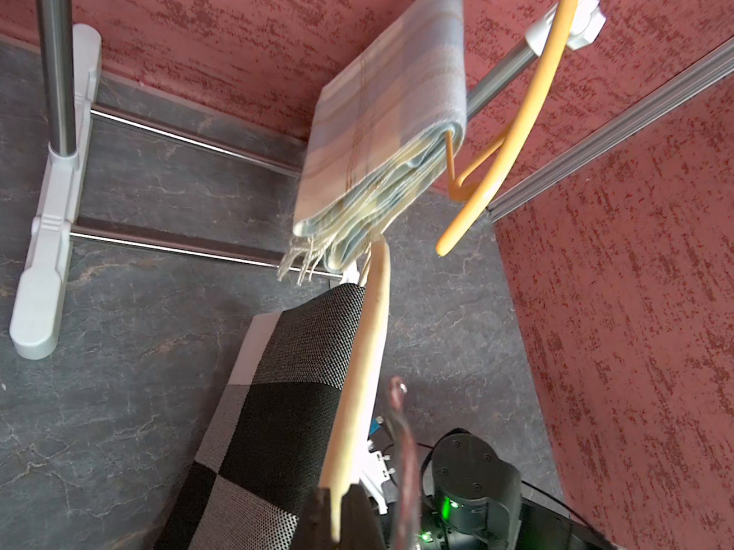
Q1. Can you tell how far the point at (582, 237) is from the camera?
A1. 0.843 meters.

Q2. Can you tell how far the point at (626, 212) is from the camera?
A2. 0.787 meters.

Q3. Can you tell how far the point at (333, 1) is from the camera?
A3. 0.501 meters.

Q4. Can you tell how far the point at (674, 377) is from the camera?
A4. 0.692 meters.

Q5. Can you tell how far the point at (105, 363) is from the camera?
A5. 0.374 meters.

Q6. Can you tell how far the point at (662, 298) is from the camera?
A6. 0.721 meters.

